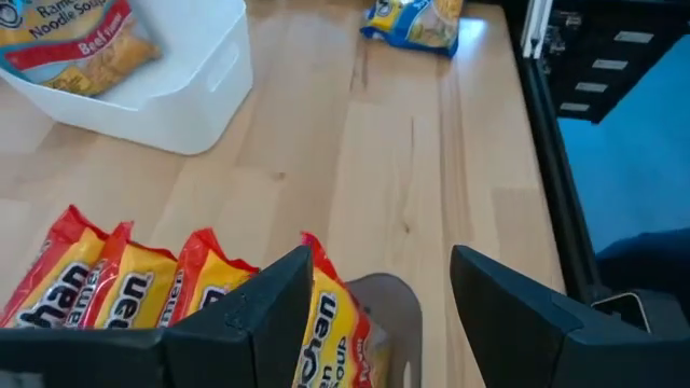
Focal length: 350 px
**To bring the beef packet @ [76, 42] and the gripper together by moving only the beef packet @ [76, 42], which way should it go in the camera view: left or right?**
right

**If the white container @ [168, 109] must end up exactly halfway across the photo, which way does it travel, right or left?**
right

